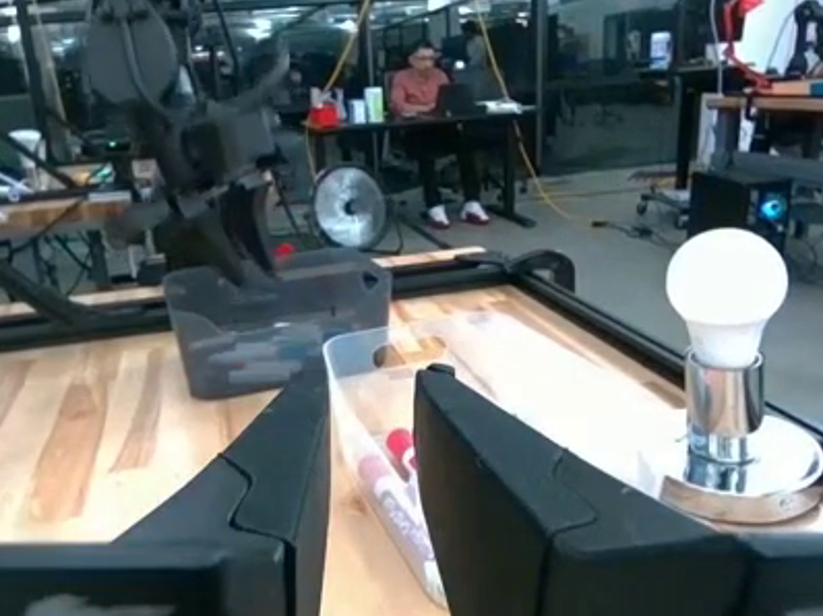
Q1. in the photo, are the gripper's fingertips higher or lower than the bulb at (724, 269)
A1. Lower.

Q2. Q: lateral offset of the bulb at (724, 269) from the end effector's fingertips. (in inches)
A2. Right: 8 inches.

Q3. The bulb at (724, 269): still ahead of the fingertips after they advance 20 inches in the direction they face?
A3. No.

